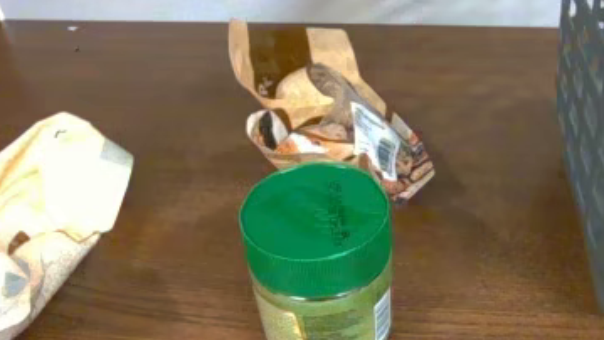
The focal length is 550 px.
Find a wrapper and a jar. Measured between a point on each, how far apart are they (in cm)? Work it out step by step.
Wrapper: pixel (327, 103), depth: about 38.3 cm
Jar: pixel (317, 271), depth: about 21.9 cm
Difference in the image plane: about 10.1 cm
Depth difference = 38.3 - 21.9 = 16.4 cm
Straight-line distance = sqrt(difference in the image plane^2 + depth difference^2) = sqrt(10.1^2 + 16.4^2) = 19.3 cm
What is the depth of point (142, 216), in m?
0.369
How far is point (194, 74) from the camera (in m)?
0.526
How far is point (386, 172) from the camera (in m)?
0.361
